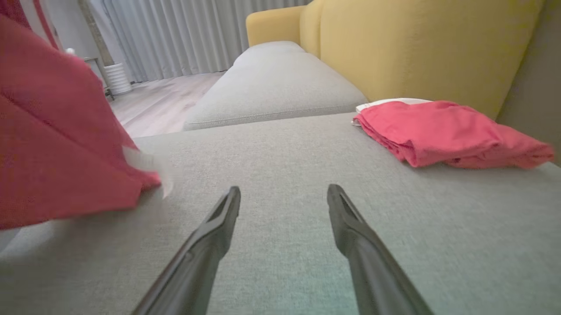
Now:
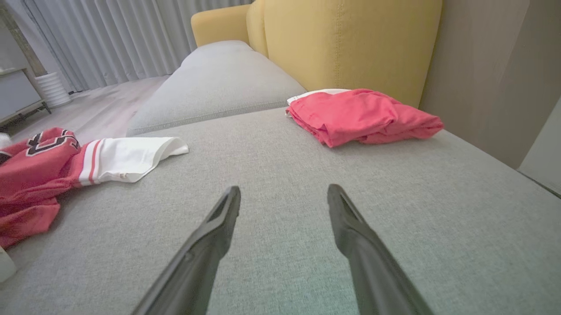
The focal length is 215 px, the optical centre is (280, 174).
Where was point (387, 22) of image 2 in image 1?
[472, 28]
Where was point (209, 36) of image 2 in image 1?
[262, 36]
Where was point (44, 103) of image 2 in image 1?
[108, 90]
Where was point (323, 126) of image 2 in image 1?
[408, 142]
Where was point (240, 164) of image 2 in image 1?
[307, 175]
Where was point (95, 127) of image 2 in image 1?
[151, 116]
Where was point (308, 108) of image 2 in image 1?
[384, 118]
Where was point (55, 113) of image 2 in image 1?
[117, 100]
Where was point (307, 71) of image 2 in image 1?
[368, 76]
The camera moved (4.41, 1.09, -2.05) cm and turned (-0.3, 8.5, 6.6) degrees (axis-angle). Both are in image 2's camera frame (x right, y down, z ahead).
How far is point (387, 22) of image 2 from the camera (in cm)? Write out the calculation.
Same point in image 1: (472, 28)
Lens distortion: too large to triangulate
Depth by eye ≈ 50.6 cm
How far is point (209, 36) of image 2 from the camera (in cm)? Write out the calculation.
Same point in image 1: (262, 36)
Lens distortion: small
Without the rotation = (262, 36) rotated by (0.3, -8.5, -6.6) degrees = (213, 35)
Parallax in x = 213 - 209 = 4 px, too small to triangulate
Depth by eye ≈ 239.8 cm
